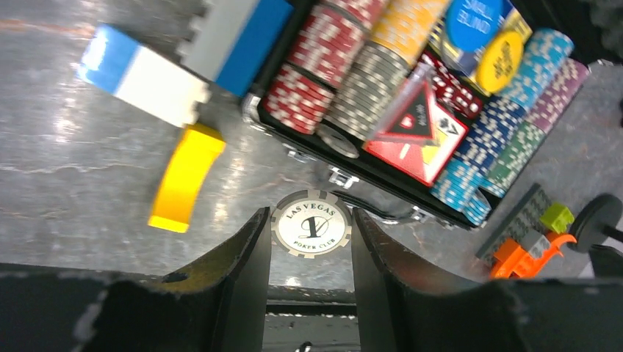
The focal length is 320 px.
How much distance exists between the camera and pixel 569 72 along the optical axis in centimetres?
29.5

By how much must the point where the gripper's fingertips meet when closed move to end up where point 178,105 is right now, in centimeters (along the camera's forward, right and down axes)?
(3.9, -8.0, -6.1)

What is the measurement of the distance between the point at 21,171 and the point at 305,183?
196 millimetres

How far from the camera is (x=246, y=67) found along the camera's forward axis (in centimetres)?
19.5

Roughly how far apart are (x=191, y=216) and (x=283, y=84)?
131 mm

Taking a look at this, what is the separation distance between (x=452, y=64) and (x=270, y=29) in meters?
0.150

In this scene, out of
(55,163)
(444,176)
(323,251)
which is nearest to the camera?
(323,251)

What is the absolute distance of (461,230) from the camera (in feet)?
1.316

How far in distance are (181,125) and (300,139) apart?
0.077 m

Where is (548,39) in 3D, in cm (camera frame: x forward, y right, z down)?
(27.3, 20.1, -11.9)

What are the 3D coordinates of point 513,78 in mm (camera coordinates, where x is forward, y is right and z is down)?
(283, 177, -89)

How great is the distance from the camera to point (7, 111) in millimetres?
184

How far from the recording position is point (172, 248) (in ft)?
0.848

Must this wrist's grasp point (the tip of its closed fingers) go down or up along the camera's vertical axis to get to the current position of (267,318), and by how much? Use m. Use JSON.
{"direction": "down", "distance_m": 0.129}

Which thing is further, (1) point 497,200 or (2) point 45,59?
(1) point 497,200

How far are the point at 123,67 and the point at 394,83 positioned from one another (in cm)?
16.7

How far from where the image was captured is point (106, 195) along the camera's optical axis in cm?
22.3

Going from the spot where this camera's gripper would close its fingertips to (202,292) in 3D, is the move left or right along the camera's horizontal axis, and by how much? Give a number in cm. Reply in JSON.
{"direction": "left", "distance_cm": 1.7}

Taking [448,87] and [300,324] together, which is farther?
[300,324]

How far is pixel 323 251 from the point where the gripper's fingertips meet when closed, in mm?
21

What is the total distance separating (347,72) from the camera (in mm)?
222

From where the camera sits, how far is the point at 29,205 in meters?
0.207

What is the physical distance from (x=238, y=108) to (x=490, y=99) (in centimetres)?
22.8

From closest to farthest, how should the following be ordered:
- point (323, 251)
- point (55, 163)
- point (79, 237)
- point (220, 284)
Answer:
1. point (220, 284)
2. point (323, 251)
3. point (55, 163)
4. point (79, 237)

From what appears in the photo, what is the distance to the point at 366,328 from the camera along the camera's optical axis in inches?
3.80

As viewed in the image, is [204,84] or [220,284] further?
[204,84]

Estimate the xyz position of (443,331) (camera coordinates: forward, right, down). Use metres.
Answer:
(0.048, 0.019, 0.023)
